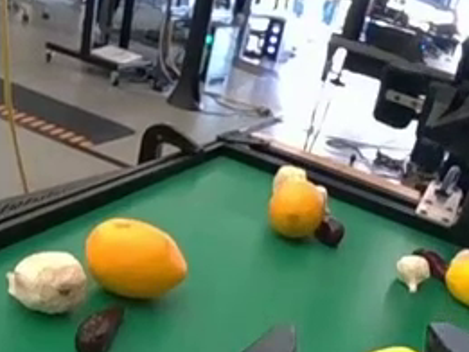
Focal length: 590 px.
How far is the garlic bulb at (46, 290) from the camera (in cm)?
39.7
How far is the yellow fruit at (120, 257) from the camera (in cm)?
42.2
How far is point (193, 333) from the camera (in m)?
0.433
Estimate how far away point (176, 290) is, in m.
0.480
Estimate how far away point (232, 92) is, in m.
4.642
